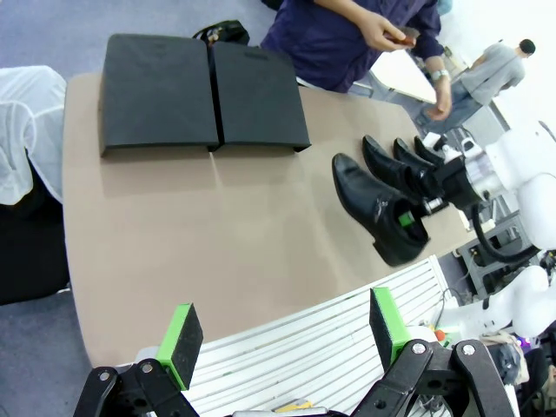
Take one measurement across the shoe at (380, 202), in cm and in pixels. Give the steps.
Real span ~ 10.0 cm
Endpoints: (357, 220), (397, 190)
Span in the image = sqrt((397 - 357)**2 + (220 - 190)**2) = 50 px
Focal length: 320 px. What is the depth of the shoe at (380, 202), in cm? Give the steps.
Distance from the camera = focal length * real span / span in the image = 320 * 10.0 / 50 = 64.0 cm
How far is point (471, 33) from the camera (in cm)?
301.5
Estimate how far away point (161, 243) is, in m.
0.510
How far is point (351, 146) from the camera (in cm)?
88.3
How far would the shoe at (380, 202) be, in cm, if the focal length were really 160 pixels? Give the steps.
Distance from the camera = focal length * real span / span in the image = 160 * 10.0 / 50 = 32.0 cm
